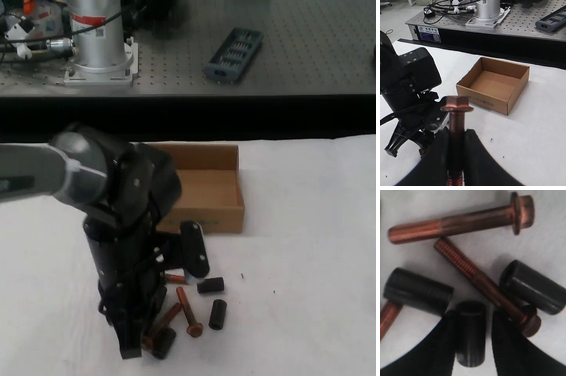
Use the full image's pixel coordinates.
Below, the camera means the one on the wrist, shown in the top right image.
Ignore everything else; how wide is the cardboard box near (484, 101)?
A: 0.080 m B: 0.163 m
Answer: B: 0.163 m
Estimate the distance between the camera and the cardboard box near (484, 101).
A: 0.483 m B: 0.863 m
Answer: A: 0.483 m
